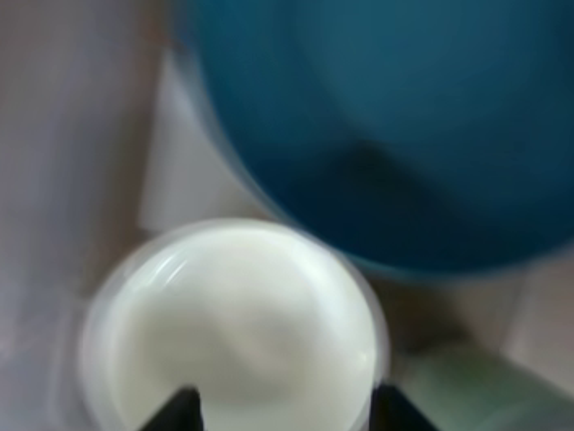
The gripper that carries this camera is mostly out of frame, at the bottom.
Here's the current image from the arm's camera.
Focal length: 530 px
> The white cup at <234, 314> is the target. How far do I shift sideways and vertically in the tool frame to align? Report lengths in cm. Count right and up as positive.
[-3, -8]
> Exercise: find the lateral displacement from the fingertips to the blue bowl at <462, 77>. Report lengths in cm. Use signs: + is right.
7
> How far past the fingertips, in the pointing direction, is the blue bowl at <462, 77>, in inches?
6
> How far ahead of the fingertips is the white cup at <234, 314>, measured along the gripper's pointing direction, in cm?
14
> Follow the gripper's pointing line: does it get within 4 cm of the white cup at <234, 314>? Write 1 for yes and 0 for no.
0
